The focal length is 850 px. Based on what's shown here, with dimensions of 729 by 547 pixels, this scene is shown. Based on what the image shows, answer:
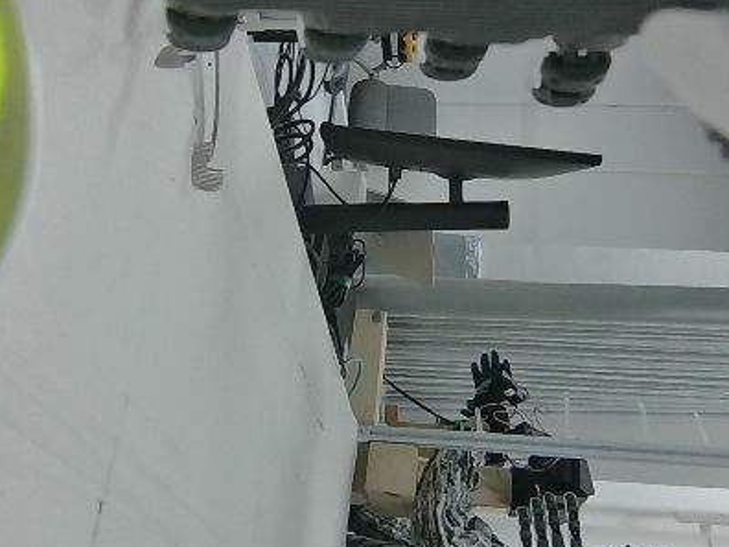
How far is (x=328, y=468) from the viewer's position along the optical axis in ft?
4.33

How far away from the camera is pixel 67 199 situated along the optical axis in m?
0.41

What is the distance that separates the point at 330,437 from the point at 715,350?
155.3 centimetres

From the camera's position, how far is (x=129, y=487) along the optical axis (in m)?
0.51

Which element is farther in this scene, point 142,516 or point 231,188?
point 231,188

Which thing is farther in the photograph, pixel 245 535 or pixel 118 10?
pixel 245 535

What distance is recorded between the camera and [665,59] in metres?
0.10

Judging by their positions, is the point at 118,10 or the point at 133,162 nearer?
the point at 118,10

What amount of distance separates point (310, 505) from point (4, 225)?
104.1cm

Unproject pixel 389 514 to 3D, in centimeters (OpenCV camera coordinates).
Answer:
(5.0, 48.5, 173.0)

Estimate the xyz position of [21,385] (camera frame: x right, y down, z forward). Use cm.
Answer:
(-15.1, 4.9, 37.8)

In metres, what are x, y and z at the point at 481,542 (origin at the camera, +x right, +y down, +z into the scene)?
(0.202, 0.465, 1.488)

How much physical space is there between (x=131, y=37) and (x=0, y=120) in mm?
300

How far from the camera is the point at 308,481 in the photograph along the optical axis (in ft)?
3.77

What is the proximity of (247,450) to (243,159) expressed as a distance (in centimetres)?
27.3

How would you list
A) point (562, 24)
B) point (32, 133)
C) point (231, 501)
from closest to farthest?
point (562, 24) < point (32, 133) < point (231, 501)

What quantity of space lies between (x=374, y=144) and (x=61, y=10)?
1.981 ft

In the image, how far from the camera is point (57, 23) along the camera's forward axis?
389 mm

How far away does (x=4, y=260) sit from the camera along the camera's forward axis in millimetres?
190

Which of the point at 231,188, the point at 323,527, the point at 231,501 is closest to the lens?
the point at 231,188

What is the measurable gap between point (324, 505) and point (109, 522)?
86.3 centimetres

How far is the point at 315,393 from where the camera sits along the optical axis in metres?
1.16

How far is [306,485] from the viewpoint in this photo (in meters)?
1.14
